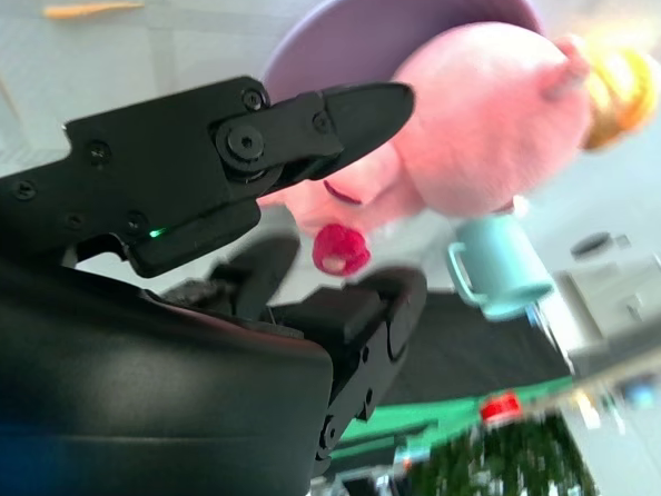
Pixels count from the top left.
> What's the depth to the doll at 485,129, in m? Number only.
0.215
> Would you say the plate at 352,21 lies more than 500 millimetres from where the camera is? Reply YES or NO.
NO
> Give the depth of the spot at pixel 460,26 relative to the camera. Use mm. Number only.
250
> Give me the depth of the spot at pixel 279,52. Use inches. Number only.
9.8
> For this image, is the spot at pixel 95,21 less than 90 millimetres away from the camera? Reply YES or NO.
NO
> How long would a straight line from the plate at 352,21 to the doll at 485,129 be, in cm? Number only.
9.5
